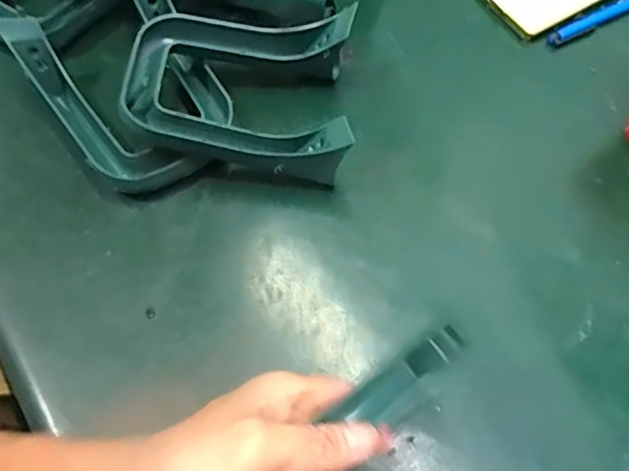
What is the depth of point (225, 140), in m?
0.393
